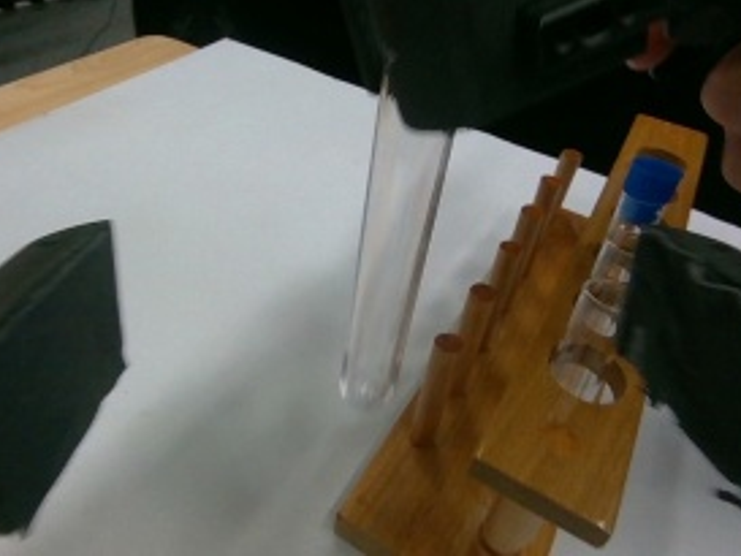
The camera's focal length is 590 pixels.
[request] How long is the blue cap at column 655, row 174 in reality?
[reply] At full length, the blue cap at column 655, row 174 measures close to 23 mm.
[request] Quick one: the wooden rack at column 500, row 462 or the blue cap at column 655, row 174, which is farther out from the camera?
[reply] Between the blue cap at column 655, row 174 and the wooden rack at column 500, row 462, the greater distance from the camera belongs to the blue cap.
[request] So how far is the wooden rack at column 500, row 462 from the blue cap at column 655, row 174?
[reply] The actual distance between the wooden rack at column 500, row 462 and the blue cap at column 655, row 174 is close to 112 mm.
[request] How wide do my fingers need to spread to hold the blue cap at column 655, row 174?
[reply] The blue cap at column 655, row 174 is roughly 15 mm across.
